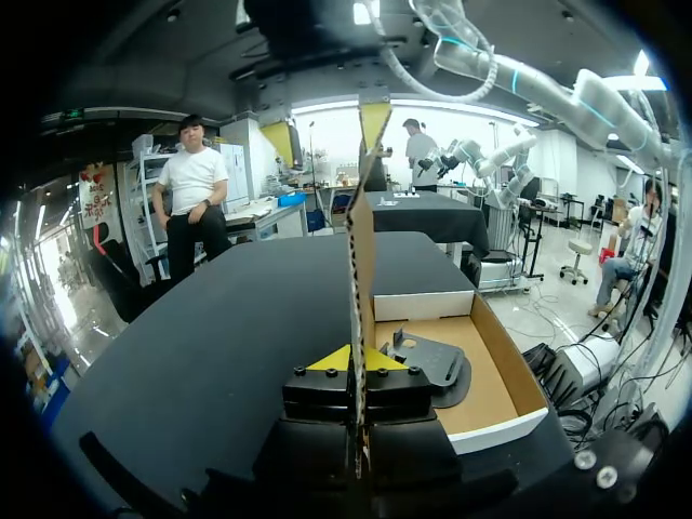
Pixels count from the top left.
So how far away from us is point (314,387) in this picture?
7.1 centimetres.
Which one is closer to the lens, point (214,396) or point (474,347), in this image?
Point (214,396).
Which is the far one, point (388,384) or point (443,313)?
Point (443,313).
